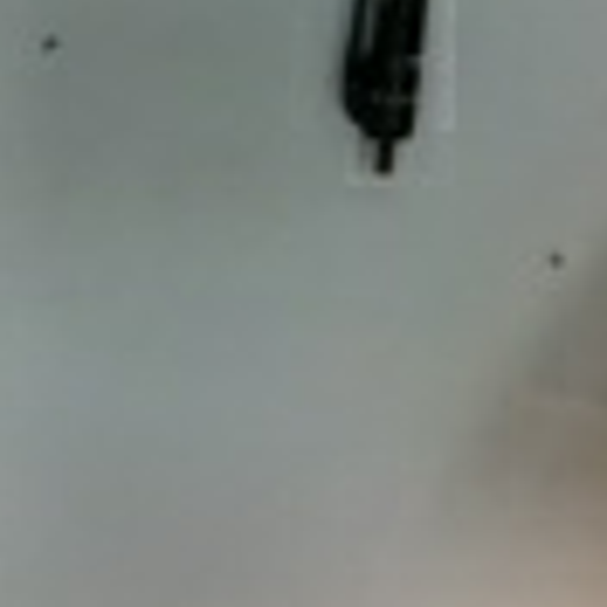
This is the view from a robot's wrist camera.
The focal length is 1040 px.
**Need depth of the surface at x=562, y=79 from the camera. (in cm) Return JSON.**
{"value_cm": 23}

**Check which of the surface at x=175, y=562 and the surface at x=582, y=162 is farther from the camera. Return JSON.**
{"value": "surface at x=175, y=562"}

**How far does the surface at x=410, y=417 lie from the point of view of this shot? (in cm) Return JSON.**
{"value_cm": 26}

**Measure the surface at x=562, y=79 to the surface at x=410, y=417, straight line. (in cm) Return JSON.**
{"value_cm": 9}

